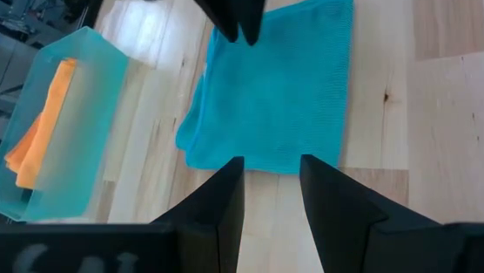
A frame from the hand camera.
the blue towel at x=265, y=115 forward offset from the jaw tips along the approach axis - 5.2 inches
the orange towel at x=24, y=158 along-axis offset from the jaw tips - 10.5 inches
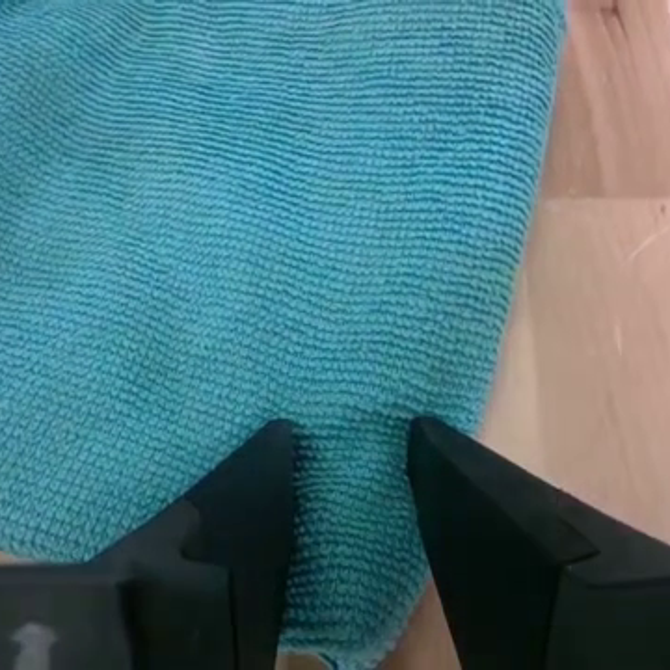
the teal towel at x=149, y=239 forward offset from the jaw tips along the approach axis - 1.3 inches
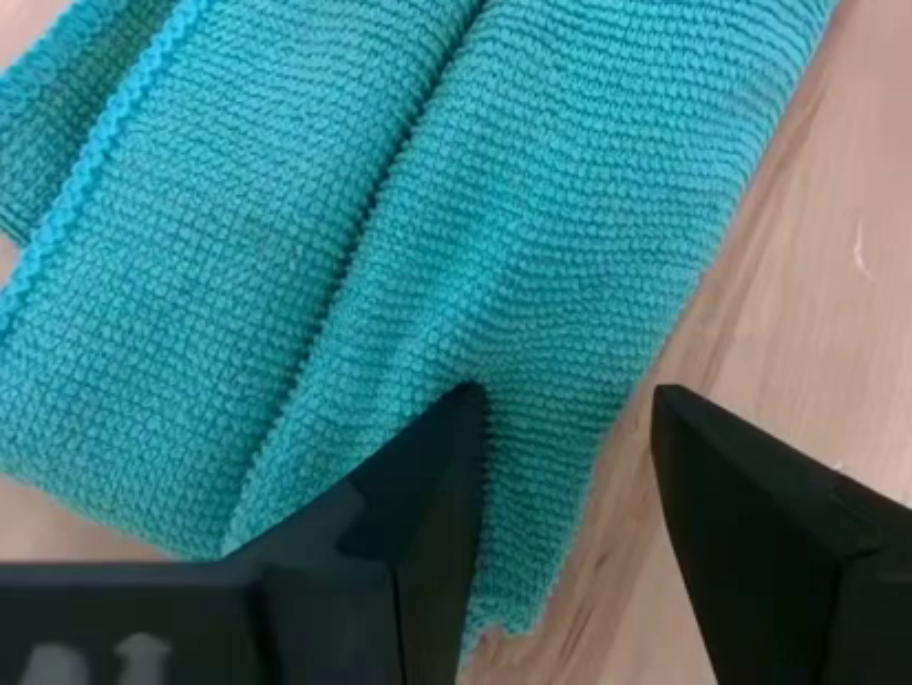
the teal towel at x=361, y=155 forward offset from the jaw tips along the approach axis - 0.6 inches
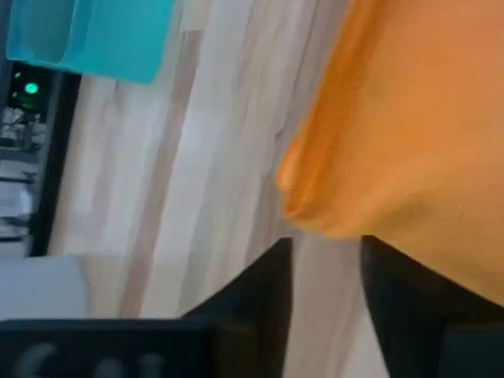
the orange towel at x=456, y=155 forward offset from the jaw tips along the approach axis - 1.3 inches
